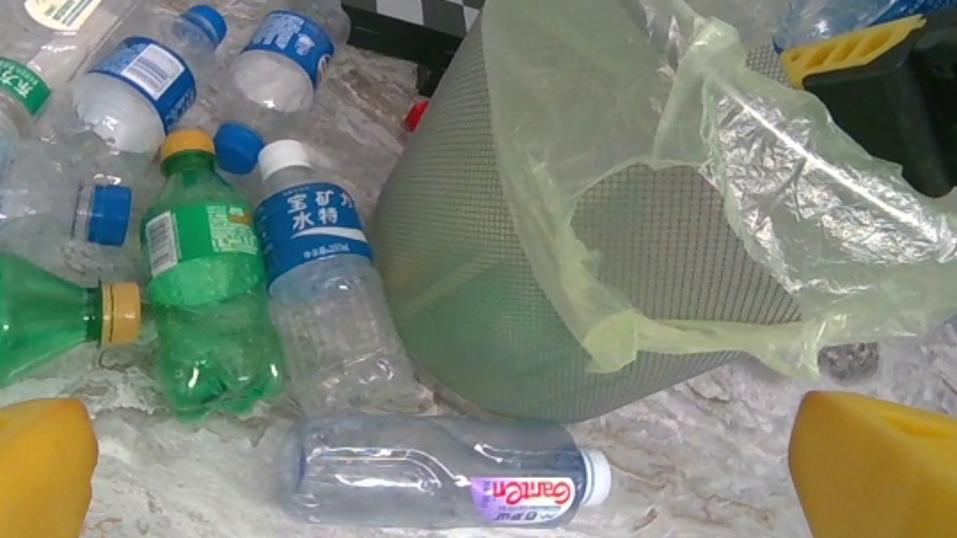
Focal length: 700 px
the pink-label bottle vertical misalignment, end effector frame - down 21.0cm
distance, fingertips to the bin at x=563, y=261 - 19.3cm
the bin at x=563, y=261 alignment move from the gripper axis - right 5.0cm / down 8.0cm
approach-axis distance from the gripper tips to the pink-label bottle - 17.6cm
